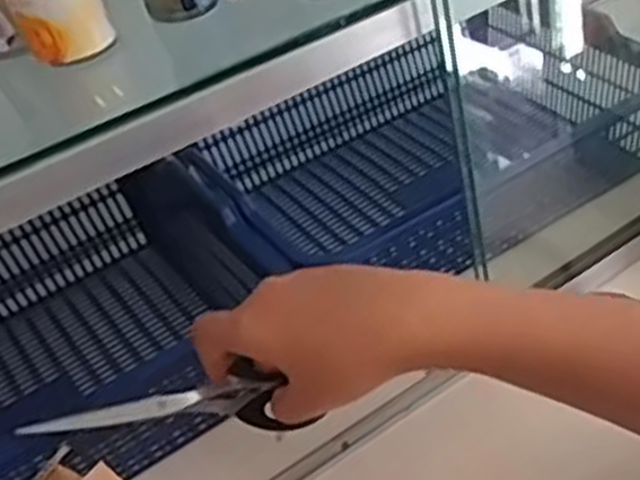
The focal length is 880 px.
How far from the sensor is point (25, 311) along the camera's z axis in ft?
2.450

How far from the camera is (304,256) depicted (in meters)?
0.726

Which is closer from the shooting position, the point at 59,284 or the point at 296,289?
the point at 296,289

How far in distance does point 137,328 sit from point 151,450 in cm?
21.2

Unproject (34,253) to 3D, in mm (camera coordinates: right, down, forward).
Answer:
(-214, 13, 741)

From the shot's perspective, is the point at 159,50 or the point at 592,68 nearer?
the point at 159,50

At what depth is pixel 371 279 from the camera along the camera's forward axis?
0.431m

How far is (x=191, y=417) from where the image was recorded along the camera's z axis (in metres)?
0.493

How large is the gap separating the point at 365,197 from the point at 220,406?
12.35 inches

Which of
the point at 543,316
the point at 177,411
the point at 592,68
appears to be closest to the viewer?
the point at 543,316

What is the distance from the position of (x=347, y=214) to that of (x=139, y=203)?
0.544 ft

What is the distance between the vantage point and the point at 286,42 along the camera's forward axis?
0.485 metres

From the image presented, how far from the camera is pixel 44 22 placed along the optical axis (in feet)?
1.492

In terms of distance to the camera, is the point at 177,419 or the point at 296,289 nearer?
the point at 296,289

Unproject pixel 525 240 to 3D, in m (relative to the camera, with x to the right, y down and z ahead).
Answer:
(0.160, 0.000, 0.674)

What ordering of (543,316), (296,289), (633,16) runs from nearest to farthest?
(543,316) → (296,289) → (633,16)

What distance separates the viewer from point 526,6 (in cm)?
129.7

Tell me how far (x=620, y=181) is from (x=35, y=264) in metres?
0.474

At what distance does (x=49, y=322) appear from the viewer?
730 millimetres

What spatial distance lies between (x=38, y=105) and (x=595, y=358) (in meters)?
0.319

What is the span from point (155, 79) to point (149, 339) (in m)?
0.243

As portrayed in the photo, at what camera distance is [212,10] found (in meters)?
0.488

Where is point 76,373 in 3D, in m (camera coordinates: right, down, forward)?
(-0.170, 0.097, 0.675)
